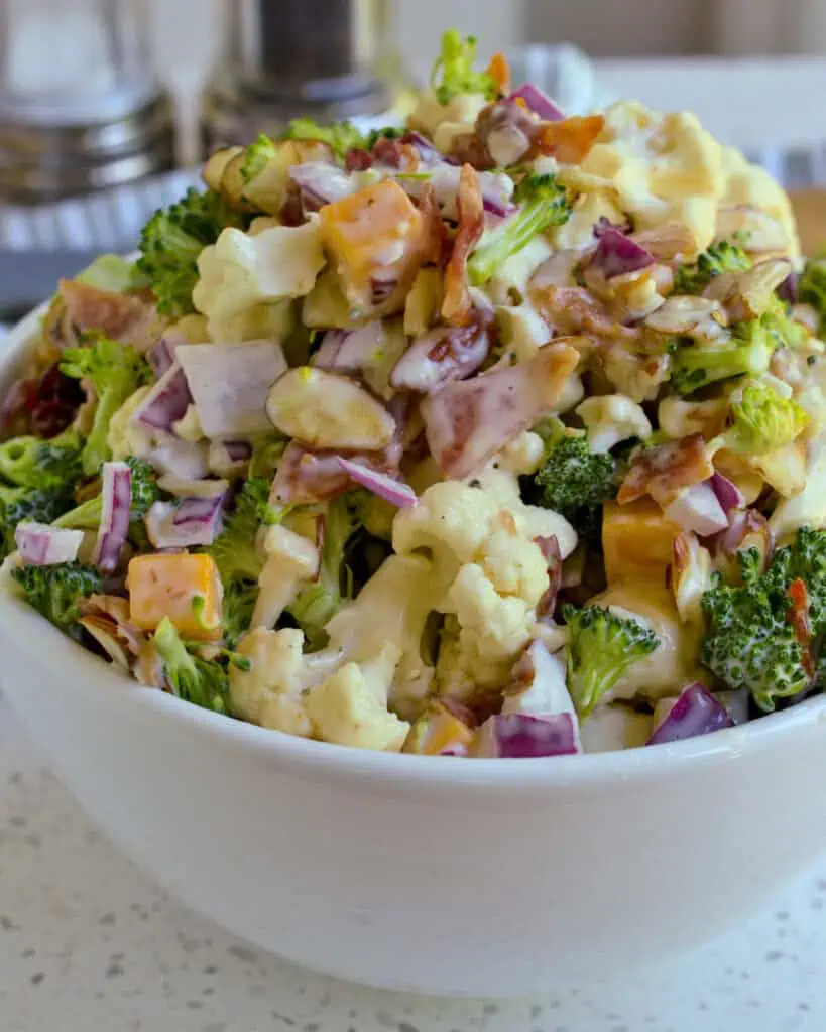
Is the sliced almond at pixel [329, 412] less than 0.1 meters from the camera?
No
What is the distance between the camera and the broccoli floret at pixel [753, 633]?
About 0.309 meters
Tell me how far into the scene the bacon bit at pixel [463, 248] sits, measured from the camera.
About 0.328 meters
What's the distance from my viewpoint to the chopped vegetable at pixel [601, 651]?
About 0.309 meters
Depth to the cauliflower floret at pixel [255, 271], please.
About 0.328 meters
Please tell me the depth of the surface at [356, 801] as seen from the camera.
About 0.297 meters
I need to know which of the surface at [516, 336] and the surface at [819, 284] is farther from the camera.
The surface at [819, 284]
